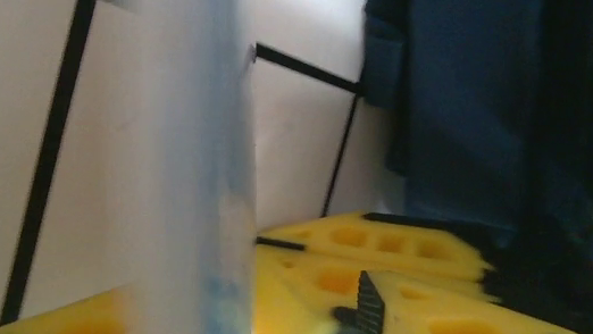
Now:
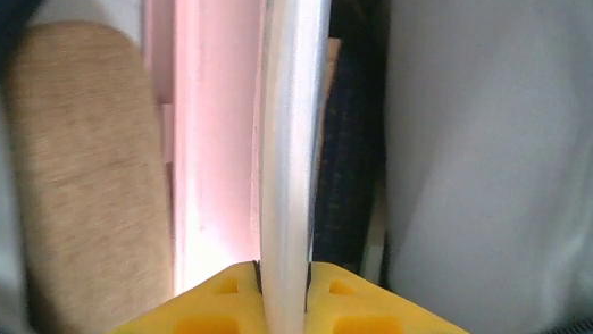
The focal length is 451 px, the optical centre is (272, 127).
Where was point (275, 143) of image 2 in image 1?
moved
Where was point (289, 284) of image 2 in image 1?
moved
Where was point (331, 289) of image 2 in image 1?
on the gripper
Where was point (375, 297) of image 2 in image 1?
on the gripper
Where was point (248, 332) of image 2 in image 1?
on the gripper
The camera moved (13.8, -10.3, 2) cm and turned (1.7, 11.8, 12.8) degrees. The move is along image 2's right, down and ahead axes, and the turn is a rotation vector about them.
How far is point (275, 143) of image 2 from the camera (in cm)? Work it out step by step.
Match in image 1: it moved, so can't triangulate
Estimated depth ≈ 6.8 cm
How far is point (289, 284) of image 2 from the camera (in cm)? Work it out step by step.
Match in image 1: it moved, so can't triangulate
Estimated depth ≈ 6.9 cm
